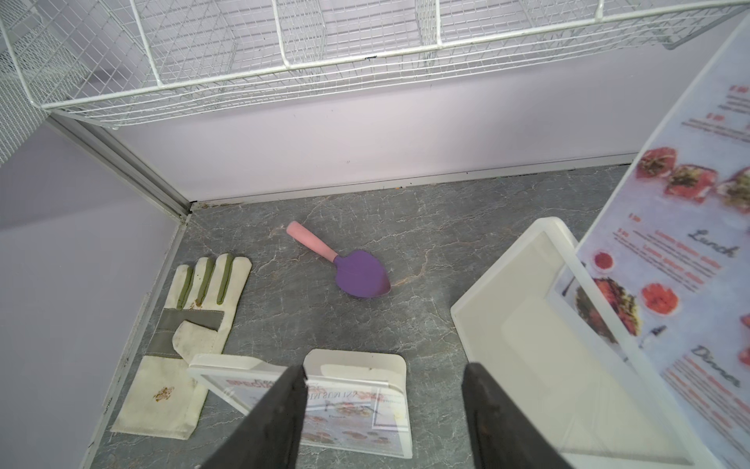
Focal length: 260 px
In the gripper's own frame, what is the left/right and up/down move toward the white menu holder at (600, 404) (centimeters)? Answer: right: 15.1 cm, then down: 9.1 cm
How far is the red-headed SPECIAL MENU sheet at (665, 245) from the end effector fingertips (centimeters)? Answer: 16.4 cm
How far must you still advance to be level with the purple trowel at (363, 280) (centimeters)? Answer: 28.8 cm
By how much, and which way, is the purple trowel at (363, 280) off to the side of the gripper (centimeters)? Answer: left: 2.4 cm
Along the gripper's forward direction, how far do the fingertips have left to the white menu holder at (600, 404) (centimeters)? Answer: 4.7 cm
